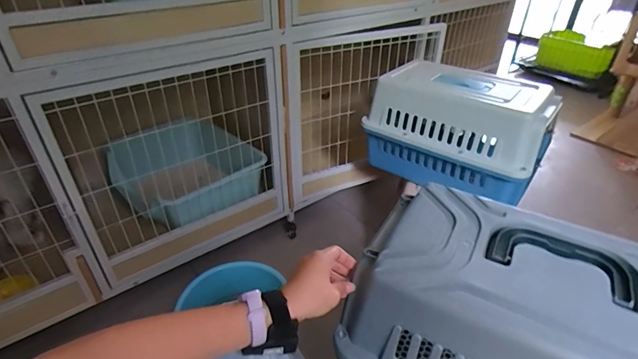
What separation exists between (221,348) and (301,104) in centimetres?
83.7

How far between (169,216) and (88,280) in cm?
23.8

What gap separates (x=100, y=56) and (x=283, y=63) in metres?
0.454

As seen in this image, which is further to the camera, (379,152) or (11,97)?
(379,152)

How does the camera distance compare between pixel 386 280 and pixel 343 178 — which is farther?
pixel 343 178

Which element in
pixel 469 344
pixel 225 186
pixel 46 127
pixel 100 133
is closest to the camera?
pixel 469 344

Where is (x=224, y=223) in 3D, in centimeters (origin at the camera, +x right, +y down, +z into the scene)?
(-28.7, 13.4, 115.7)

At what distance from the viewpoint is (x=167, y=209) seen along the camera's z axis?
1.011 m

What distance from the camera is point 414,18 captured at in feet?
4.159

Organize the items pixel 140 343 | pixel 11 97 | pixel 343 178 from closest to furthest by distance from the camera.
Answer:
pixel 140 343
pixel 11 97
pixel 343 178

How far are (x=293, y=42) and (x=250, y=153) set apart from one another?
335 mm

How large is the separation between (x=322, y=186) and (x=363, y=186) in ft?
0.603

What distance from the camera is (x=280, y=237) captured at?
1.276 m

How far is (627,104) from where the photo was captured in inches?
88.72

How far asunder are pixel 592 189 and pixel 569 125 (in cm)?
55.8

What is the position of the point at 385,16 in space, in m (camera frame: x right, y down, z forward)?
(0.206, -0.508, 1.180)

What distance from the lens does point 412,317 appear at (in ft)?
1.519

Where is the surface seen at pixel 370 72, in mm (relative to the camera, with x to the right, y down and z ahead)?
(161, -335, 1195)

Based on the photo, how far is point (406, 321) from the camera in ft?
1.535

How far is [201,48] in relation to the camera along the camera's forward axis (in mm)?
847

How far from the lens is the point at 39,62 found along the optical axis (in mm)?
666

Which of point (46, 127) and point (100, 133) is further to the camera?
point (100, 133)

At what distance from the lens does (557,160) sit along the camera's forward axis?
6.015ft
